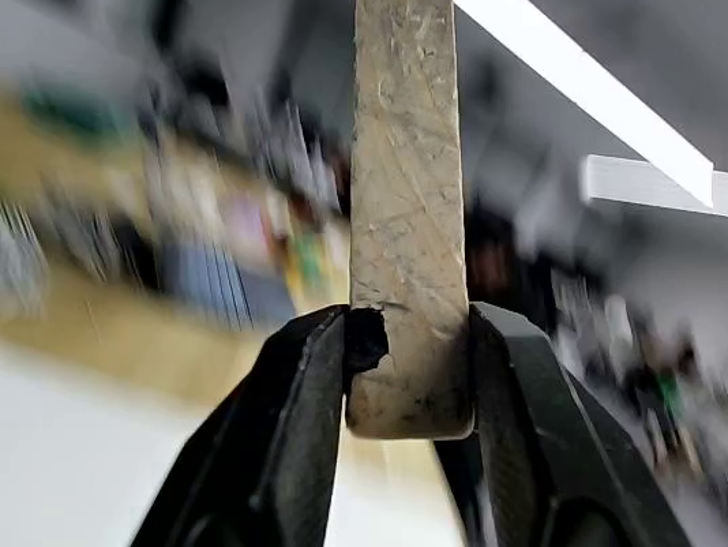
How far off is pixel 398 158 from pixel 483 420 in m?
0.07

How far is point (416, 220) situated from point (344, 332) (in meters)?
0.03

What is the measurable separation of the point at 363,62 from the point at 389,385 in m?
0.09

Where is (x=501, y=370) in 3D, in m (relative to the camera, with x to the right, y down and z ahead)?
(0.023, 0.016, 0.068)

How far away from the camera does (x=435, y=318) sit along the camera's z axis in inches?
3.65

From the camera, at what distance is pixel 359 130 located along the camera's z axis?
11.0 cm

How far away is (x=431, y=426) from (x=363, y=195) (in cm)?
5.7

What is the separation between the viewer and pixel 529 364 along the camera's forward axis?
6.3cm

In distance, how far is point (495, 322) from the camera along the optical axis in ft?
0.26

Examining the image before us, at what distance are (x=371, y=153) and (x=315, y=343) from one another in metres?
0.06

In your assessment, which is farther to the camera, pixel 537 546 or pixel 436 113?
pixel 436 113

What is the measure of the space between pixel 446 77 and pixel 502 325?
0.236 feet

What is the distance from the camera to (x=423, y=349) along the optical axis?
91mm

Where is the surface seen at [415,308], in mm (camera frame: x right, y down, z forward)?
(12, 8, 93)

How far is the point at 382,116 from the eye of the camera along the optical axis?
110mm

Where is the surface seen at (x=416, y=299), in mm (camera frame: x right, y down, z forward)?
(12, 6, 94)

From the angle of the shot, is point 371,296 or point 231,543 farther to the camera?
point 371,296

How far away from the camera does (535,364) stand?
0.209ft

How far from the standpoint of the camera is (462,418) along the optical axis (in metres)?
0.09

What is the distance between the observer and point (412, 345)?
0.09m
